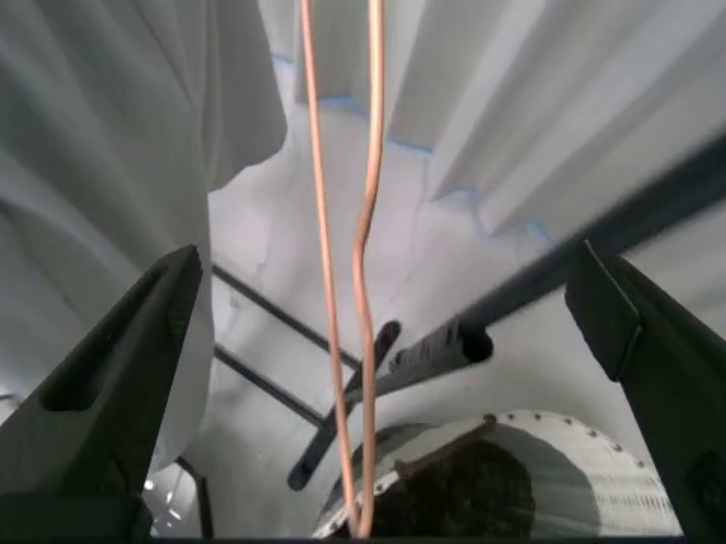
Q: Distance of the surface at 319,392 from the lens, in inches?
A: 41.5 in
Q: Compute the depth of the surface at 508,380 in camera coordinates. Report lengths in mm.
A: 1150 mm
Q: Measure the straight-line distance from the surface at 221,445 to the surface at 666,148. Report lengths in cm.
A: 99.6 cm
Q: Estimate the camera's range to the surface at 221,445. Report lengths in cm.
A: 99.8 cm
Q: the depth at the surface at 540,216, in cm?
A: 117.8 cm
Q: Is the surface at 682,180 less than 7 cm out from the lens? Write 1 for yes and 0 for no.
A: 0
